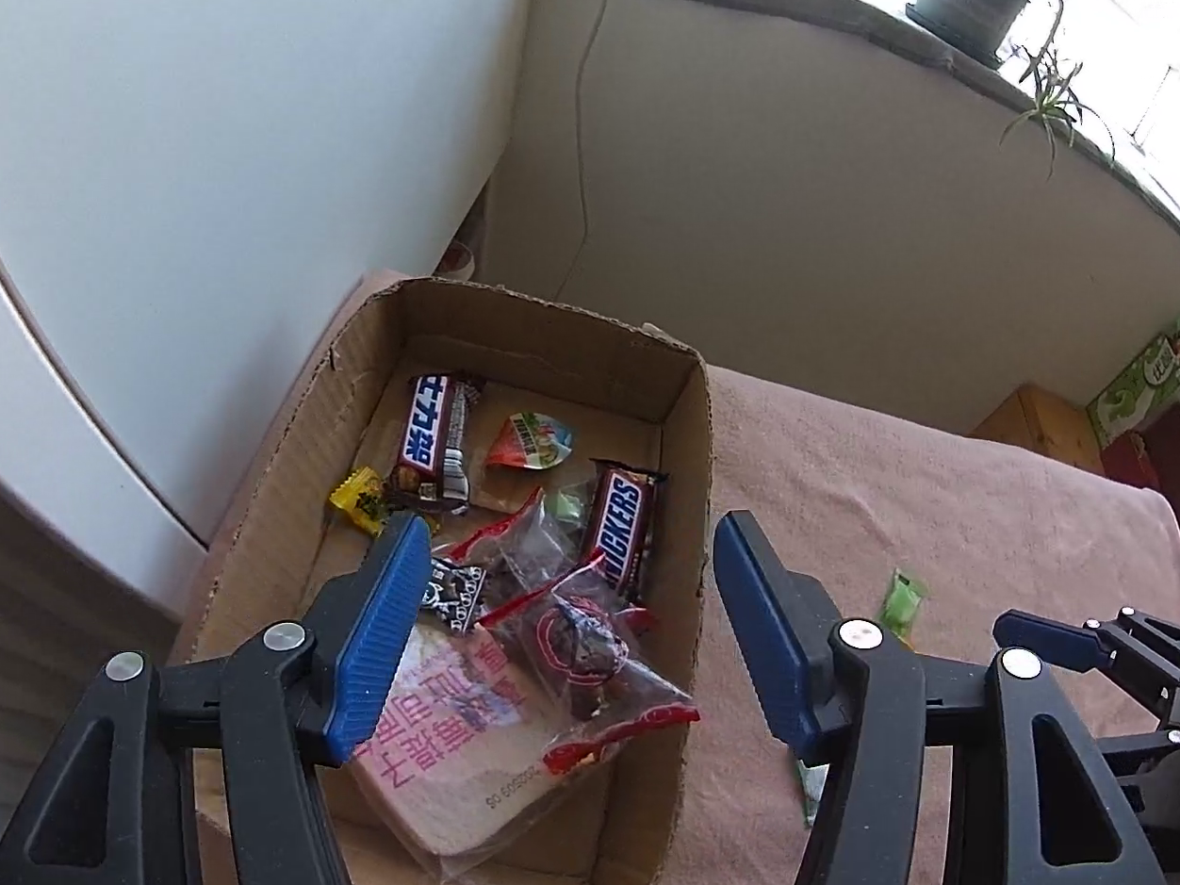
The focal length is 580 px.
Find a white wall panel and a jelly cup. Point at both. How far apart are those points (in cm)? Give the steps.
White wall panel: at (205, 27), depth ≈ 14.5 cm
Jelly cup: at (532, 441), depth ≈ 27.5 cm
Gap across the image ≈ 18.7 cm
Depth gap = 27.5 − 14.5 = 13.0 cm
Straight-line distance = √(gap across the image² + depth gap²) = √(18.7² + 13.0²) = 22.8 cm
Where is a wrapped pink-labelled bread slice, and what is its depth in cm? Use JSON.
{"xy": [450, 745], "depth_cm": 16.7}
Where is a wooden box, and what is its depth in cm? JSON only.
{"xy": [1040, 425], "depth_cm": 76.8}
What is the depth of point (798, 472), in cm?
32.1
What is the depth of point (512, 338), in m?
0.303
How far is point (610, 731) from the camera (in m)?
0.172
